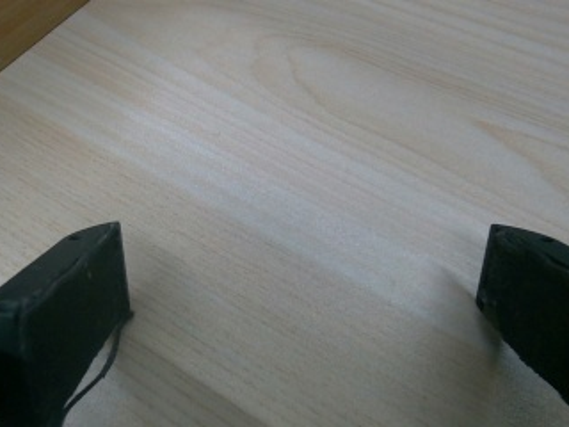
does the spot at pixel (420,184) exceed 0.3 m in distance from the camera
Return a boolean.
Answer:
False
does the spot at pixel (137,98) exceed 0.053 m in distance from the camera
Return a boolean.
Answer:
True
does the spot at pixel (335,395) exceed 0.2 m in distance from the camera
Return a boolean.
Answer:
False
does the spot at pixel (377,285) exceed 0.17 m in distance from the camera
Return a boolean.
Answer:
False
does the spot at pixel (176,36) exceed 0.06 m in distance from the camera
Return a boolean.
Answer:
True
